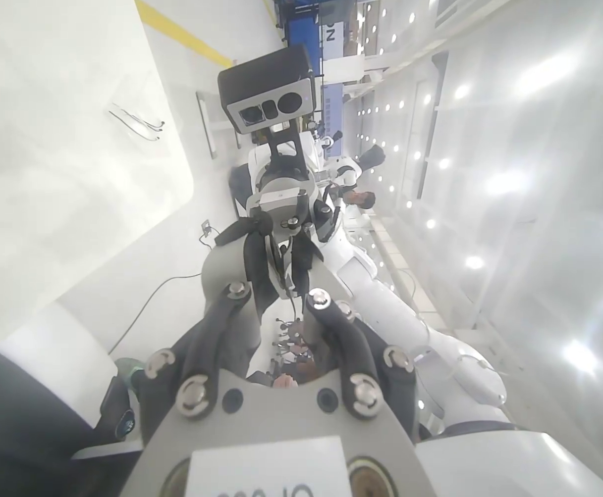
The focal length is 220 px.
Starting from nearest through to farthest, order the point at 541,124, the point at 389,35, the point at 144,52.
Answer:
the point at 144,52 → the point at 541,124 → the point at 389,35

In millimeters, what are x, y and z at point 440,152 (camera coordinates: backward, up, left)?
(-5231, 2195, -3138)

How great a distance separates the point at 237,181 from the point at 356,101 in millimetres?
6333

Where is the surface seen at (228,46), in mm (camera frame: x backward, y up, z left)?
(-2275, 2186, 801)

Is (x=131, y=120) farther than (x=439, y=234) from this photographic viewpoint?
No

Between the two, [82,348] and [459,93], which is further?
[459,93]

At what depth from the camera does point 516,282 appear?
4093mm

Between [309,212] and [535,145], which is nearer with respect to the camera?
[309,212]

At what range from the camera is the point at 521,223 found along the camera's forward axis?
389.5 cm

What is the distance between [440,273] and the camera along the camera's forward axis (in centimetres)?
550.4

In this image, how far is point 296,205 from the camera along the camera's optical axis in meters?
0.19

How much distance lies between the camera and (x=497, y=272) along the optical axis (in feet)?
14.30

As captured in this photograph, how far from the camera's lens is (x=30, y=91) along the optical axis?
0.687 ft

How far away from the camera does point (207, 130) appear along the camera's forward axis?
1.81 m

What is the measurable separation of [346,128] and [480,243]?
483.2cm

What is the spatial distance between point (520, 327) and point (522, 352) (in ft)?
1.33

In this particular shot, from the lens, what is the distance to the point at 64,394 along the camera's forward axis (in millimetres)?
484

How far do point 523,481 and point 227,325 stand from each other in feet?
1.28

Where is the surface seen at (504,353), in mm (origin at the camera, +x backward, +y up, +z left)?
(-4353, -1897, -3653)

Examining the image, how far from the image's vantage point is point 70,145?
0.25m

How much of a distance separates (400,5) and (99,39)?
7.79 meters

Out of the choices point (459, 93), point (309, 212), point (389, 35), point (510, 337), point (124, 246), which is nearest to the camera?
point (309, 212)

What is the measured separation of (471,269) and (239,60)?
5437 millimetres
